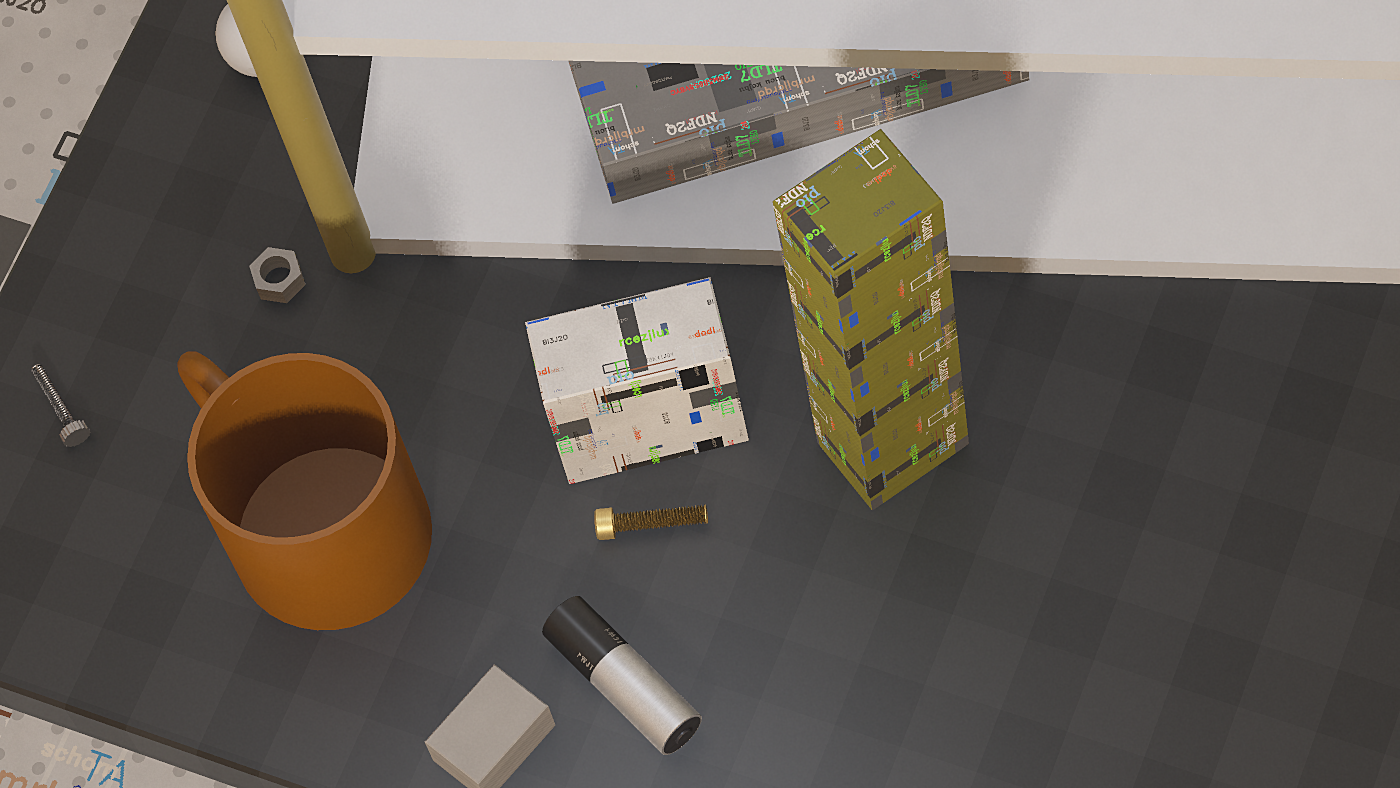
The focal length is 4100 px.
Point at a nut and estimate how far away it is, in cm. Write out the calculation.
Location: (271, 263)
Edges: (268, 247), (286, 302)
Apparent size = sqrt((286 - 268)^2 + (302 - 247)^2) = 58 px
Physical size ≈ 2.5 cm
Depth = focal length * physical size / apparent size = 4100 * 2.5 / 58 = 176.7 cm
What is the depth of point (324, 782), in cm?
158.8
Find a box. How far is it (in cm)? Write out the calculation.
Location: (875, 317)
Edges: (797, 334), (953, 305)
Apparent size = sqrt((953 - 797)^2 + (334 - 305)^2) = 159 px
Physical size ≈ 6.1 cm
Depth = focal length * physical size / apparent size = 4100 * 6.1 / 159 = 157.3 cm
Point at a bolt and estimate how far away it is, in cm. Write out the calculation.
Location: (645, 519)
Edges: (595, 524), (707, 519)
Apparent size = sqrt((707 - 595)^2 + (524 - 519)^2) = 112 px
Physical size ≈ 4.4 cm
Depth = focal length * physical size / apparent size = 4100 * 4.4 / 112 = 161.1 cm
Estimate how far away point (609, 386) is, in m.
1.564
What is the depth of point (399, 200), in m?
1.681
